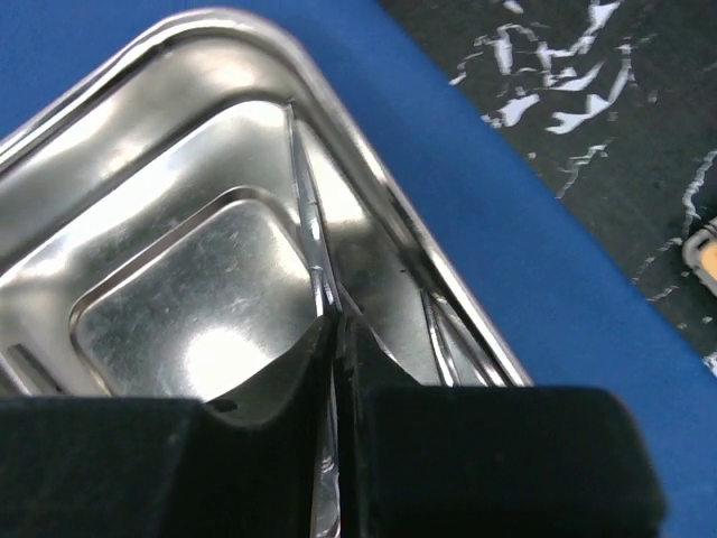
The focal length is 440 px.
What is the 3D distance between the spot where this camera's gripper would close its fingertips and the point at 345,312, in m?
0.007

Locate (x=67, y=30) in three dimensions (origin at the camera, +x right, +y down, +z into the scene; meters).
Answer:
(-0.100, -0.083, 0.150)

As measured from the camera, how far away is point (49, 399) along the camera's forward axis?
0.109ft

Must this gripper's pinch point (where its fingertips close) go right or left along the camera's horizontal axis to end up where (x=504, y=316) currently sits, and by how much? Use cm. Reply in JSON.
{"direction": "right", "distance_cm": 5.9}

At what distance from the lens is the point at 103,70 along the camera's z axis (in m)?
0.109

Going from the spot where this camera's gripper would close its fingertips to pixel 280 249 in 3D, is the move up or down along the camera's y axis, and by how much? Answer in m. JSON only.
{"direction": "up", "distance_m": 0.025}

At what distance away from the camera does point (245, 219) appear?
0.508 ft

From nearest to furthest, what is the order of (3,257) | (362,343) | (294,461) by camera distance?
(294,461) < (362,343) < (3,257)

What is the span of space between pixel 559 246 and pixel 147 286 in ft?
0.480

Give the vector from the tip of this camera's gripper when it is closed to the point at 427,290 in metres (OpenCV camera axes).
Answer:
(0.032, -0.011, 0.004)

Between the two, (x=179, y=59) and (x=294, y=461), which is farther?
(x=179, y=59)

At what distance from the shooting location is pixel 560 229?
15.2 centimetres

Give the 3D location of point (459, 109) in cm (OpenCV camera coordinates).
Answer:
(3.4, -5.6, 15.0)

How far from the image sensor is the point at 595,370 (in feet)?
0.509

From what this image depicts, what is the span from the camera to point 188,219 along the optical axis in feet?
0.507

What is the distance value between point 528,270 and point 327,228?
7.1 centimetres

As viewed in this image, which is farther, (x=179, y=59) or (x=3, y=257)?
(x=3, y=257)

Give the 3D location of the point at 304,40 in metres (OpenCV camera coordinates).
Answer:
(-0.019, -0.079, 0.149)

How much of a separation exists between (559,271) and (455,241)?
3.8 centimetres

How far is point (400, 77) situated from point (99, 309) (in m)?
0.135

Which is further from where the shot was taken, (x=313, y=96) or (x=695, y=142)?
(x=695, y=142)

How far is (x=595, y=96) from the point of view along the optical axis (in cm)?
15.6

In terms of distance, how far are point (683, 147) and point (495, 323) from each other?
0.093 meters

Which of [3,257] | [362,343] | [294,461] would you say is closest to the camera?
[294,461]

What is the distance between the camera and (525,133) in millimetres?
157

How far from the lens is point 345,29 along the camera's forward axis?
0.490ft
